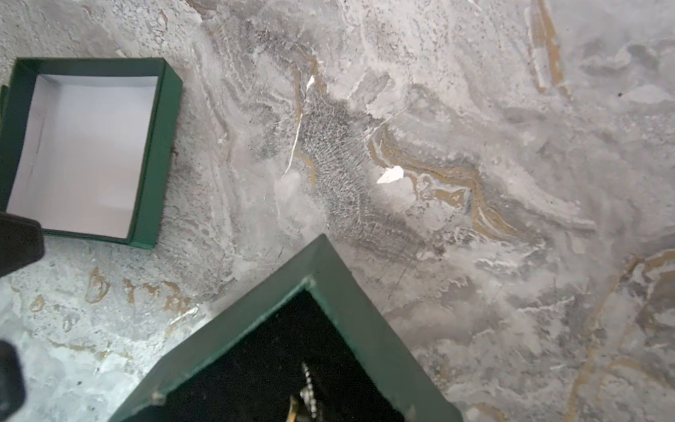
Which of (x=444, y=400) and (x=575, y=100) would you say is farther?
(x=575, y=100)

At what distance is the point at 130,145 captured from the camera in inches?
6.97

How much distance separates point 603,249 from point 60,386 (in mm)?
257

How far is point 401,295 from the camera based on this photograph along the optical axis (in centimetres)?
15.0

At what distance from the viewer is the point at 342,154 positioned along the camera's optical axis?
0.548 feet

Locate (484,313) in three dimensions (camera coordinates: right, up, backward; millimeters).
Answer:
(63, -42, -146)

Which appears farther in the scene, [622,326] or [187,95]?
[187,95]

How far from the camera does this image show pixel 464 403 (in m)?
0.14

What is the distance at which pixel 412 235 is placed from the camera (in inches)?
6.13

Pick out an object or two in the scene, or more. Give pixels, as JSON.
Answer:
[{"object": "beaded silvery ring", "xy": [309, 386]}]

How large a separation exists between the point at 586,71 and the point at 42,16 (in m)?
0.30

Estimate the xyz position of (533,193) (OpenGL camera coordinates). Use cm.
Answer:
(8.8, 0.7, -15.6)

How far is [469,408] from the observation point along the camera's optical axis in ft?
0.45

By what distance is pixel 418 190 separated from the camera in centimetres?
16.0

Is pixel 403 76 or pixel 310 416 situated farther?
pixel 403 76

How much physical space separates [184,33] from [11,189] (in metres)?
0.12

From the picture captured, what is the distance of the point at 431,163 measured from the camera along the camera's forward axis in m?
0.16

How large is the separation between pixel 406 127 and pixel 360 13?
0.07 meters
